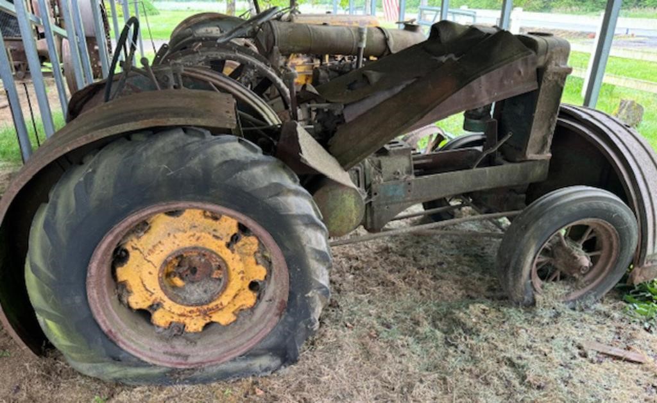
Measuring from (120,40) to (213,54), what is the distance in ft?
2.99

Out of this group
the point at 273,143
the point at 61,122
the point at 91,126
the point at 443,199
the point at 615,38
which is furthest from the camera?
the point at 615,38

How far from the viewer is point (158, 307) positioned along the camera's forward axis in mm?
2268

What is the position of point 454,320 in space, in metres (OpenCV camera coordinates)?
(0.71, 0.67, 2.81)

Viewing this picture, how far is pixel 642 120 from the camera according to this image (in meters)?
6.24

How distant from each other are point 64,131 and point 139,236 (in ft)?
1.75

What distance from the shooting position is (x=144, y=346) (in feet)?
7.24

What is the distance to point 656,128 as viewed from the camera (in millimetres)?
6016

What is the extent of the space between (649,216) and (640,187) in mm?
177

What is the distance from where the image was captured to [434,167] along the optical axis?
336 cm

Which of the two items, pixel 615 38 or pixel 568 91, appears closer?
pixel 568 91

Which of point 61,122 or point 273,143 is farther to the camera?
point 61,122

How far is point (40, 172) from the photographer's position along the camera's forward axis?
7.34ft

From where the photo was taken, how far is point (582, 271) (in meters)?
2.89

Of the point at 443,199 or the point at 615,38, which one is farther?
the point at 615,38

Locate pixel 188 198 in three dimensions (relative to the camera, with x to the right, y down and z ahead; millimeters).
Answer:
(-557, -11, 1981)

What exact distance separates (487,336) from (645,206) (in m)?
1.18

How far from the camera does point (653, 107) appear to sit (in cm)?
681

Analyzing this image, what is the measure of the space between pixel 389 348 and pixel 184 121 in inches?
60.1

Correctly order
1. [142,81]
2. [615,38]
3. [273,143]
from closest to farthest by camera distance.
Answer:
1. [273,143]
2. [142,81]
3. [615,38]

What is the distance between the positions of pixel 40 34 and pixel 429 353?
10006 mm

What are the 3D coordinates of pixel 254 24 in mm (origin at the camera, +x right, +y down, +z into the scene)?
(-452, -1082, 3041)

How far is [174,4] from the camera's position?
27.4 metres
